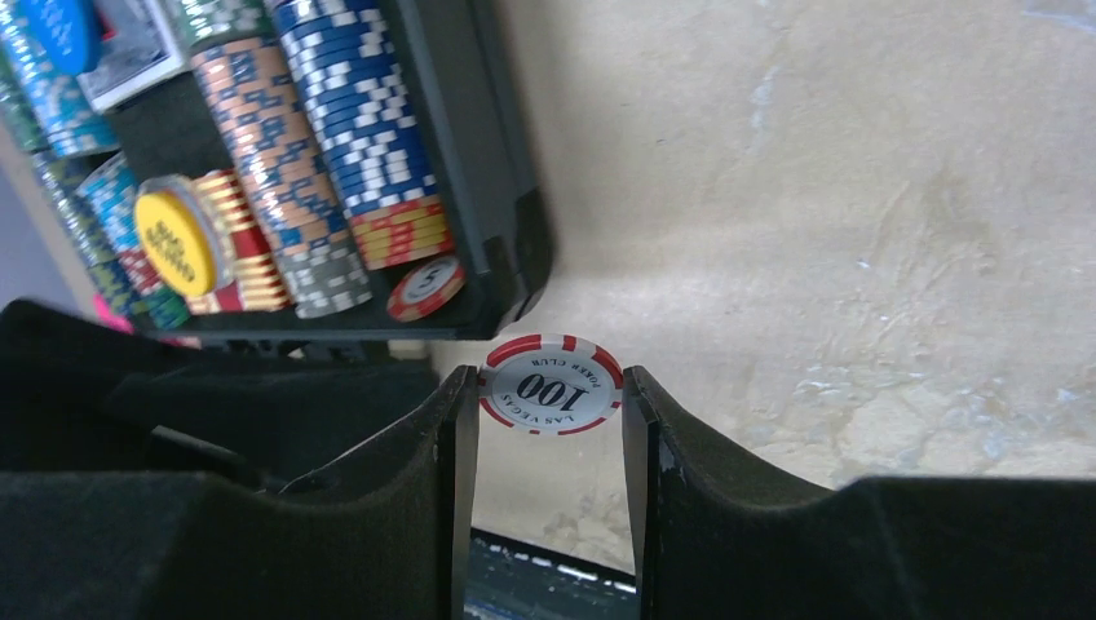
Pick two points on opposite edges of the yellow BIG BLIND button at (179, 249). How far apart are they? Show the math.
Physical size ≈ 4.9 cm
Edges: (145, 193), (205, 292)
Size in the image = √((205 - 145)² + (292 - 193)²) = 116 px
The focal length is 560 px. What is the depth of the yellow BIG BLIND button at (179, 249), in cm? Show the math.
Depth = focal length × physical size / size in the image = 560 × 4.9 / 116 = 23.7 cm
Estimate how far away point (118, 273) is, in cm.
33.5
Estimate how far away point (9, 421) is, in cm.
15.1
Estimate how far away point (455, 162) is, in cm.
18.5
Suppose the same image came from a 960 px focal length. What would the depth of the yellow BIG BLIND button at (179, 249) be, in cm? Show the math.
Depth = focal length × physical size / size in the image = 960 × 4.9 / 116 = 40.6 cm
